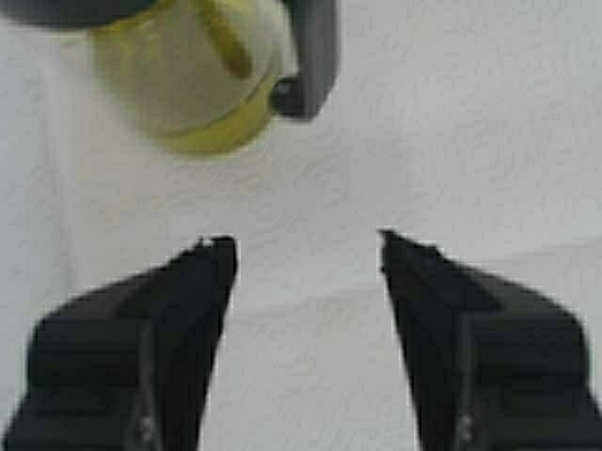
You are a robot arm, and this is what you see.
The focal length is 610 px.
- Guess how far the point at column 356, row 427 is from the lens.
A) 5.8 in
B) 17.5 in
C) 10.1 in
D) 3.4 in
- C
- Please determine how far apart the point at column 453, row 178 and the point at column 25, row 187 are.
A) 4.1 in
B) 7.4 in
- B
- Tell me how far into the scene the point at column 25, row 187 sits, measured from the camera.
A) 5.1 in
B) 10.4 in
- B
